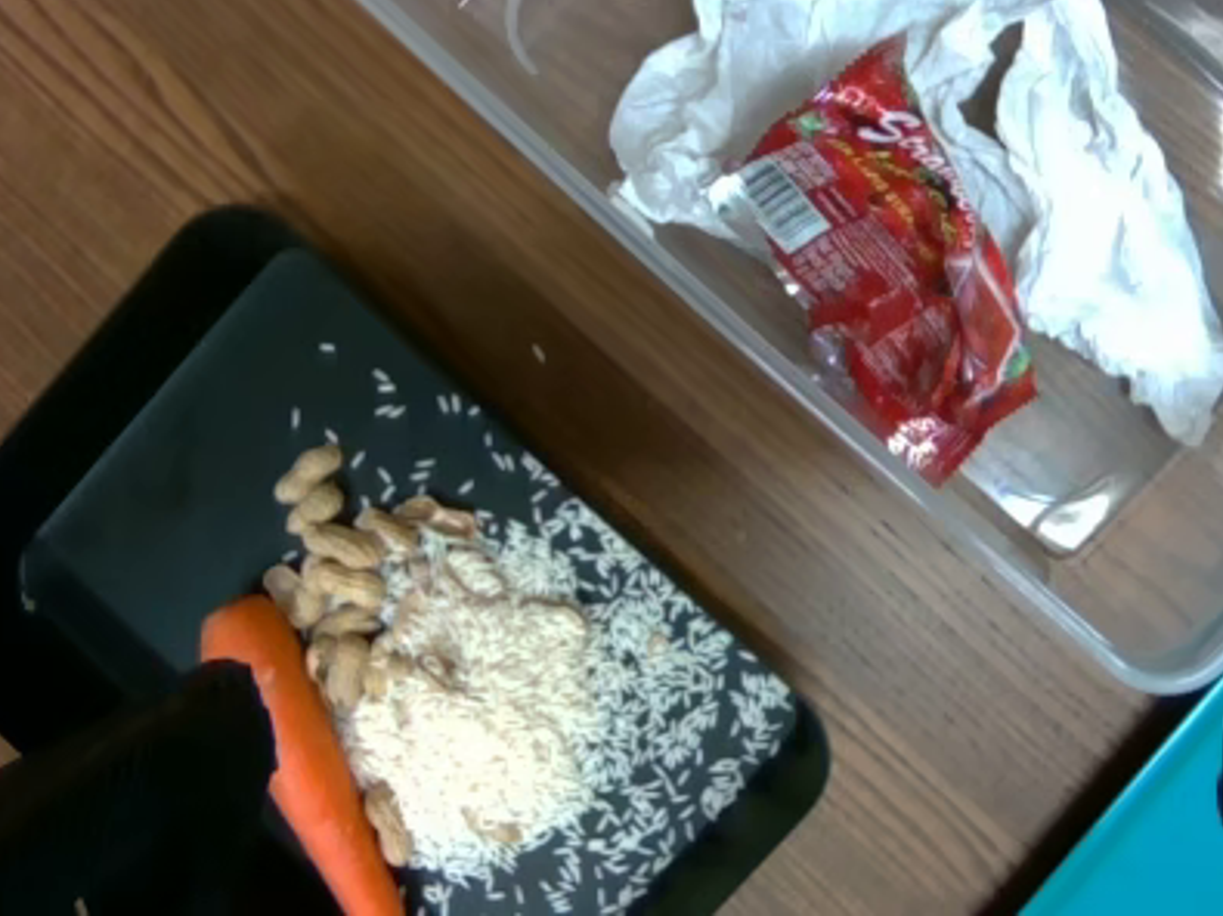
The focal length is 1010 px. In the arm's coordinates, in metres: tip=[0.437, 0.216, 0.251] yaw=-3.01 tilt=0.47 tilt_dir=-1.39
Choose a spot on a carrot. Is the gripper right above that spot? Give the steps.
Carrot: at (246, 632)
Going straight down, the gripper lands at: (767, 471)
Offset right in the image ≈ -0.172 m
Offset up in the image ≈ -0.054 m
Image right, in the arm's axes = (cos(yaw), sin(yaw)) = (cos(-3.01), sin(-3.01)) = (-0.991, -0.131)
Image up, in the arm's axes = (-sin(yaw), cos(yaw)) = (0.131, -0.991)
Move = offset right * image right + offset up * image up = -0.172 * (-0.991, -0.131) + (-0.054) * (0.131, -0.991) = (0.163, 0.076) m
Goal = tip + move = (0.437, 0.216) + (0.163, 0.076) = (0.600, 0.292) m
Distance to move = sqrt(0.163^2 + 0.076^2) = 0.180 m
Lined up (within 0.02 m)? 0.180 >= 0.02, so no
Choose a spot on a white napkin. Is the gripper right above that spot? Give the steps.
White napkin: at (1072, 190)
Going straight down, the gripper lands at: (767, 471)
Offset right in the image ≈ 0.096 m
Offset up in the image ≈ 0.092 m
Image right, in the arm's axes = (cos(yaw), sin(yaw)) = (cos(-3.01), sin(-3.01)) = (-0.991, -0.131)
Image up, in the arm's axes = (-sin(yaw), cos(yaw)) = (0.131, -0.991)
Move = offset right * image right + offset up * image up = 0.096 * (-0.991, -0.131) + 0.092 * (0.131, -0.991) = (-0.083, -0.104) m
Goal = tip + move = (0.437, 0.216) + (-0.083, -0.104) = (0.354, 0.112) m
Distance to move = sqrt((-0.083)^2 + (-0.104)^2) = 0.133 m
Lined up (within 0.02 m)? 0.133 >= 0.02, so no
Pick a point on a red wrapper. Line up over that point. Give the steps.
Red wrapper: at (846, 184)
Going straight down, the gripper lands at: (767, 471)
Offset right in the image ≈ 0.024 m
Offset up in the image ≈ 0.090 m
Image right, in the arm's axes = (cos(yaw), sin(yaw)) = (cos(-3.01), sin(-3.01)) = (-0.991, -0.131)
Image up, in the arm's axes = (-sin(yaw), cos(yaw)) = (0.131, -0.991)
Move = offset right * image right + offset up * image up = 0.024 * (-0.991, -0.131) + 0.090 * (0.131, -0.991) = (-0.012, -0.092) m
Goal = tip + move = (0.437, 0.216) + (-0.012, -0.092) = (0.425, 0.124) m
Distance to move = sqrt((-0.012)^2 + (-0.092)^2) = 0.093 m
Lined up before the move (within 0.02 m)? 0.093 >= 0.02, so no
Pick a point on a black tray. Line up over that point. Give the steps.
Black tray: at (88, 487)
Going straight down, the gripper lands at: (767, 471)
Offset right in the image ≈ -0.243 m
Offset up in the image ≈ -0.009 m
Image right, in the arm's axes = (cos(yaw), sin(yaw)) = (cos(-3.01), sin(-3.01)) = (-0.991, -0.131)
Image up, in the arm's axes = (-sin(yaw), cos(yaw)) = (0.131, -0.991)
Move = offset right * image right + offset up * image up = -0.243 * (-0.991, -0.131) + (-0.009) * (0.131, -0.991) = (0.240, 0.041) m
Goal = tip + move = (0.437, 0.216) + (0.240, 0.041) = (0.677, 0.257) m
Distance to move = sqrt(0.240^2 + 0.041^2) = 0.243 m
Lined up before the move (within 0.02 m)? 0.243 >= 0.02, so no
